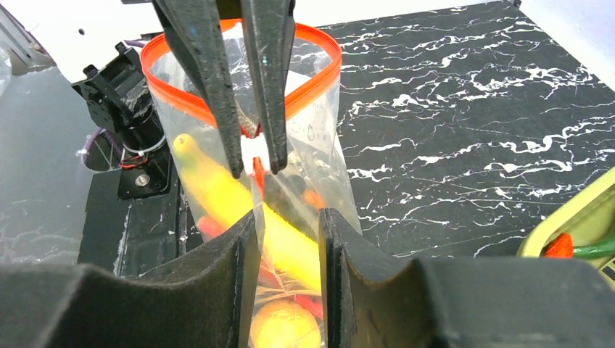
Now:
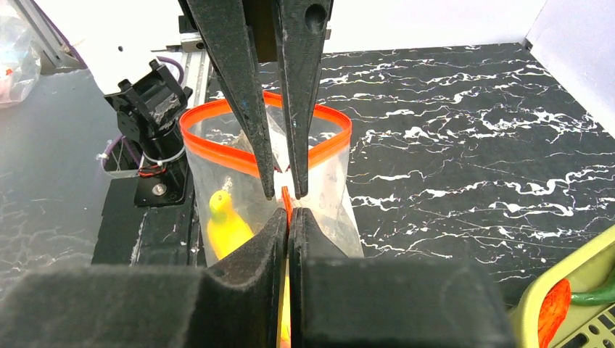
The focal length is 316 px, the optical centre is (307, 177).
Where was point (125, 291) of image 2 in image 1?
on the gripper
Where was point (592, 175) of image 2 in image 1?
[590, 127]
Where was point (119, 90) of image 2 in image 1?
[85, 77]
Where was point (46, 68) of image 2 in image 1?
[18, 68]
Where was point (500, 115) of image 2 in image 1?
[491, 75]
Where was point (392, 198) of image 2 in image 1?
[384, 168]
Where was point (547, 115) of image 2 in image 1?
[539, 71]
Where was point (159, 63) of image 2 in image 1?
[126, 46]
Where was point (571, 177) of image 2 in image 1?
[567, 132]
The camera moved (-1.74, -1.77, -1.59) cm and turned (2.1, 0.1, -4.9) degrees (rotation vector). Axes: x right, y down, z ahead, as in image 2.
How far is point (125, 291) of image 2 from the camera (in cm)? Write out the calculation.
Match in image 1: it moves with the camera, so can't triangulate
Estimated depth: about 3.1 cm
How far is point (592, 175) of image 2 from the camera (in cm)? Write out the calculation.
Match in image 1: (590, 127)
Lens distortion: small
With the camera's turn undone = (590, 127) rotated by (-2.1, -0.1, 4.9) degrees = (591, 163)
Shift in y = 163 - 175 = -12 px
Pixels from centre = 163 - 177 = -14 px
Depth = (focal length * move down - pixels from centre * move ahead) / shift = (316 * (-1.77) - (-14) * (-1.59)) / (-12) = (-559.32 - 22.26) / (-12) = -581.58 / (-12) = 48.5 cm
